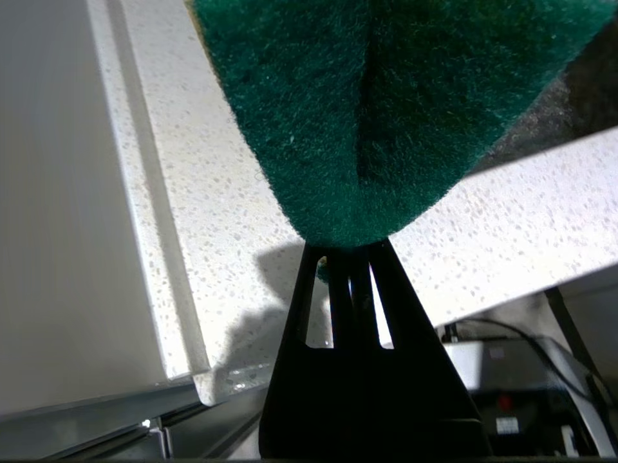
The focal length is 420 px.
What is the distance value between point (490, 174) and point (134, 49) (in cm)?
33.1

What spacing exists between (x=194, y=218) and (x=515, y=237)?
0.25 meters

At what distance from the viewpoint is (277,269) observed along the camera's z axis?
0.32m

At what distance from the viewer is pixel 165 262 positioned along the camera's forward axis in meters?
0.29

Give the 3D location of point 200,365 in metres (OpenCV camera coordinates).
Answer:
(-0.073, 0.091, 0.281)

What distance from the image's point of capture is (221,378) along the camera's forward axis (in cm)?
29.6

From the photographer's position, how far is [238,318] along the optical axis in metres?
0.31

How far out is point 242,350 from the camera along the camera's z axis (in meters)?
0.30

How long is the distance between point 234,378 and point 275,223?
119mm

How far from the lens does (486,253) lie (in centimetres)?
31.2

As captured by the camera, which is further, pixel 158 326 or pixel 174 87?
pixel 174 87

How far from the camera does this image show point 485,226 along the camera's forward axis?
317 mm

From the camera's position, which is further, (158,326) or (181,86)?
(181,86)

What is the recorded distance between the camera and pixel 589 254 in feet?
1.01

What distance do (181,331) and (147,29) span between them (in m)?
0.29

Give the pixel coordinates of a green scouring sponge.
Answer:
(375, 116)

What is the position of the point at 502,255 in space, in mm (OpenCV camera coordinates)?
(145, 18, 311)
